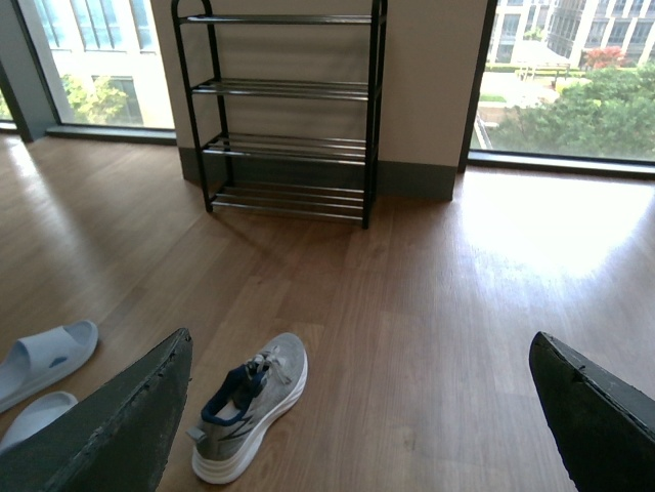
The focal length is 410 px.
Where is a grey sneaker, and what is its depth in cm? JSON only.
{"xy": [250, 405], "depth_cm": 60.1}
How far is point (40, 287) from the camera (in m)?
0.949
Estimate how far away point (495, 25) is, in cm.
148.7
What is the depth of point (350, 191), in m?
1.355
